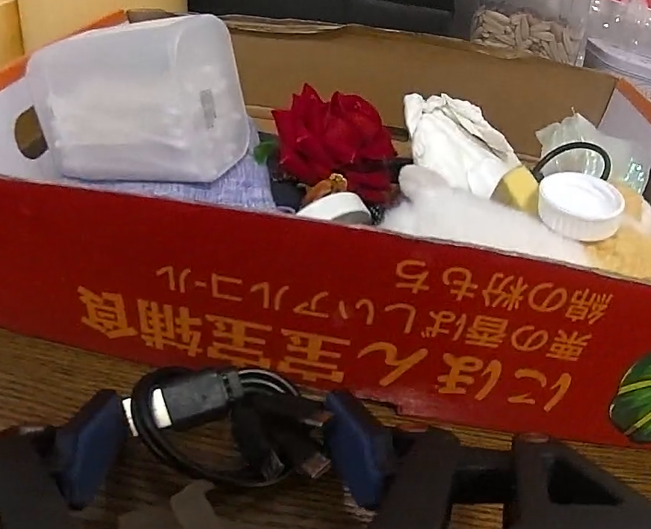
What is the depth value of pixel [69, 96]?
Estimated at 20.7 centimeters.

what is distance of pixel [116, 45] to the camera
19.4 centimeters or so.

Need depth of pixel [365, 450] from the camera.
10.4 centimeters, roughly.

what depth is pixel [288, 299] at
Close to 14.9 centimeters.

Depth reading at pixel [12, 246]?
15.3 centimeters, roughly.

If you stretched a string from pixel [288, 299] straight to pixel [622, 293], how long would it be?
Best guess: 9.0 centimeters.

